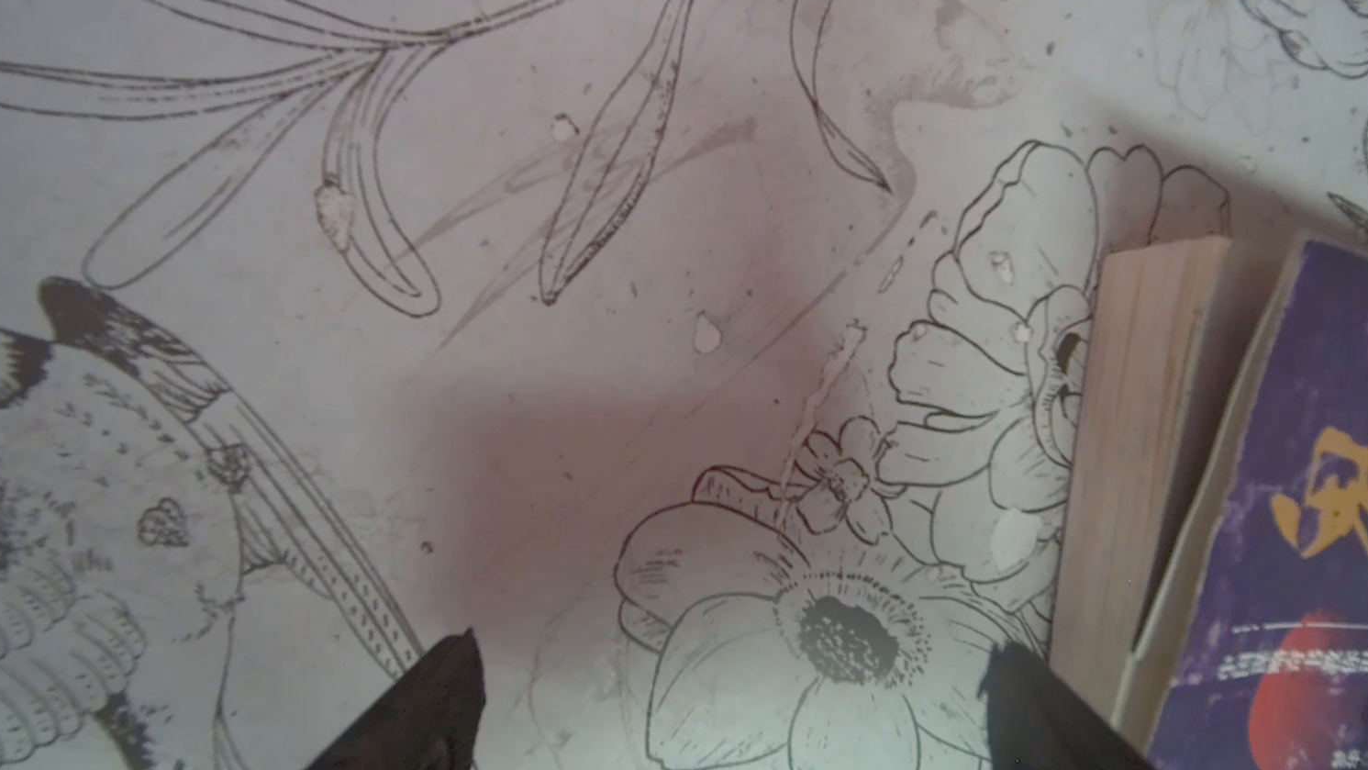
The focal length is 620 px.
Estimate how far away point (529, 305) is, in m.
0.114
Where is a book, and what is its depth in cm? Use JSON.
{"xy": [1178, 294], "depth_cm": 11.9}
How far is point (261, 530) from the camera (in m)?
0.105
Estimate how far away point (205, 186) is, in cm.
10.3
